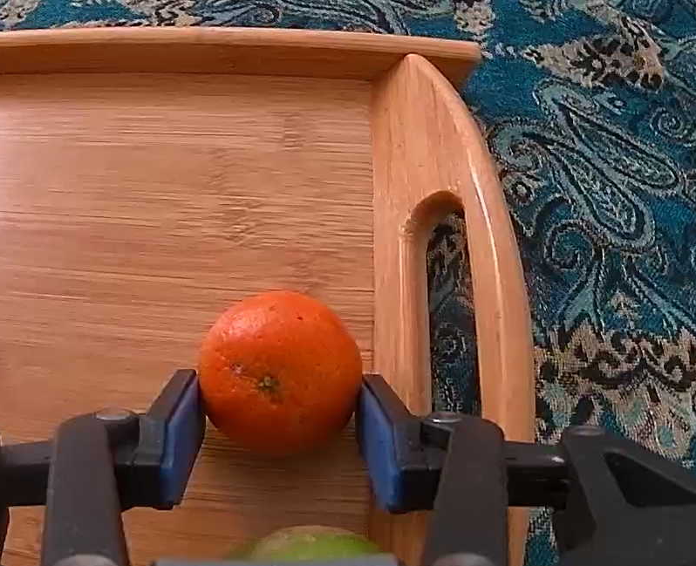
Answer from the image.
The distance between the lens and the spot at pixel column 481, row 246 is eighteen centimetres.
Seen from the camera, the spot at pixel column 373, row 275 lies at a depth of twenty-one centimetres.
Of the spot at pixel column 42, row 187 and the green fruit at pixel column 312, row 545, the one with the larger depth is the spot at pixel column 42, row 187.
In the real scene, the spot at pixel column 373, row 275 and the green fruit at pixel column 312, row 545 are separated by eleven centimetres, point to point.
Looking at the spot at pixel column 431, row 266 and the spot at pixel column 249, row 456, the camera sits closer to the spot at pixel column 249, row 456.
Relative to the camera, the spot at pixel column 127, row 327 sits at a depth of nineteen centimetres.
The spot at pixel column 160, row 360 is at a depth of eighteen centimetres.
